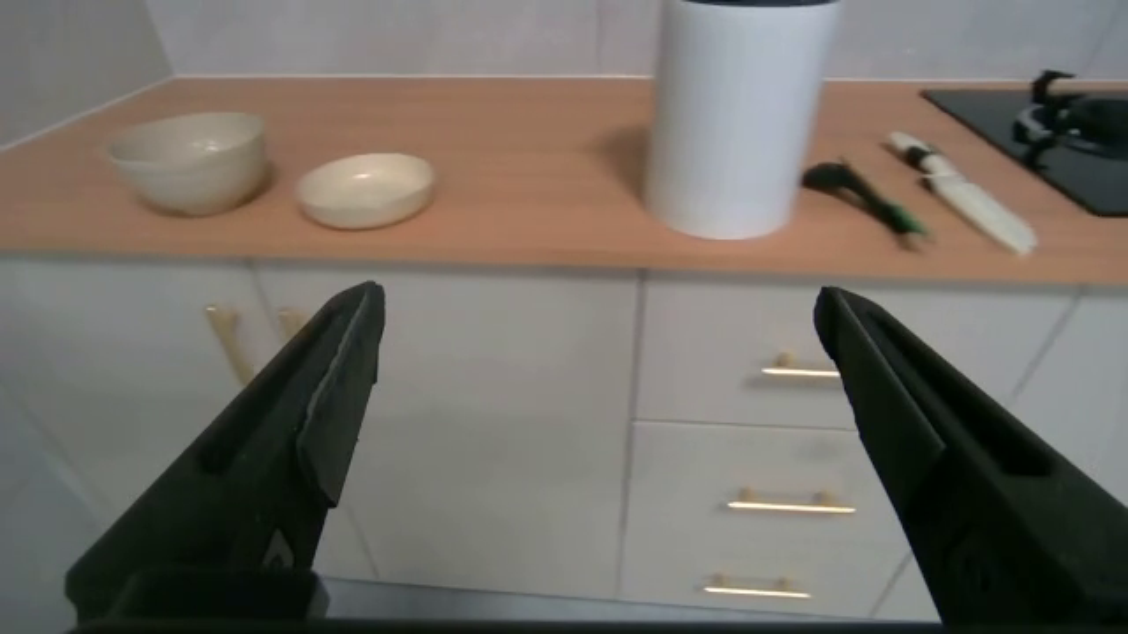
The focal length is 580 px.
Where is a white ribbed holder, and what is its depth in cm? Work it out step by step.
Location: (737, 108)
Edges: (657, 109), (813, 123)
Size in pixels = sqrt((813 - 657)^2 + (123 - 109)^2) = 157 px
Actual size ≈ 13.0 cm
Distance from the camera = focal length * actual size / size in pixels = 580 * 13.0 / 157 = 48.0 cm
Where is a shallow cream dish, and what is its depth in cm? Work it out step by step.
Location: (367, 187)
Edges: (295, 191), (432, 191)
Size in pixels = 432 - 295 = 137 px
Actual size ≈ 13.3 cm
Distance from the camera = focal length * actual size / size in pixels = 580 * 13.3 / 137 = 56.3 cm
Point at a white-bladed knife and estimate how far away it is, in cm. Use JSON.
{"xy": [961, 187], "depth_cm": 58.7}
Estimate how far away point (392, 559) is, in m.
0.975
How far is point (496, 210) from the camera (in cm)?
55.2
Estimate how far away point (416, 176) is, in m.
0.594
